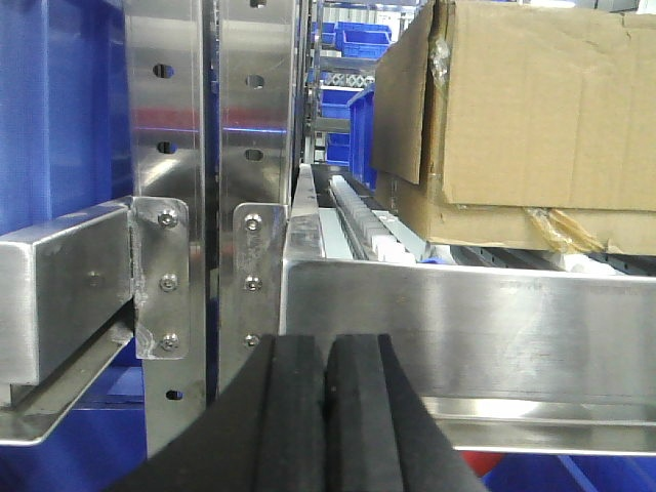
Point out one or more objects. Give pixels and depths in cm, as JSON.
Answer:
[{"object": "shelf lip", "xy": [473, 328], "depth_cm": 25.6}]

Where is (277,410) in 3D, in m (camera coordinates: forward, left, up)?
(0.082, 0.006, -0.030)

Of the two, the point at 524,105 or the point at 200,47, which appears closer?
the point at 200,47

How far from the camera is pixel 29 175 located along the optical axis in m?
0.31

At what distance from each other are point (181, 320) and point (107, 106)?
0.18 meters

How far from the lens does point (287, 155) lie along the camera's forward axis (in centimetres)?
35.2

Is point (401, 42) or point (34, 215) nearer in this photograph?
point (34, 215)

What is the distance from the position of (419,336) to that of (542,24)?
26.6 centimetres

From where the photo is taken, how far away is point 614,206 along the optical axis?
433 mm

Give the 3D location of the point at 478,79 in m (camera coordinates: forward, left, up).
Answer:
(0.399, -0.126, 0.112)

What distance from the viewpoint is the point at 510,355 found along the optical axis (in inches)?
10.18

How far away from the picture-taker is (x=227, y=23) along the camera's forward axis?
319 mm

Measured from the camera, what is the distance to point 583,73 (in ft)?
1.29

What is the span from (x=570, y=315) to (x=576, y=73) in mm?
221

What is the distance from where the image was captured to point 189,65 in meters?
0.32

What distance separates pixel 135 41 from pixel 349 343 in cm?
27.8

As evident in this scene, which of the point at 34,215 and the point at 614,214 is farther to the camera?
the point at 614,214

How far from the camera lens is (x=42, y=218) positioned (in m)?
0.32
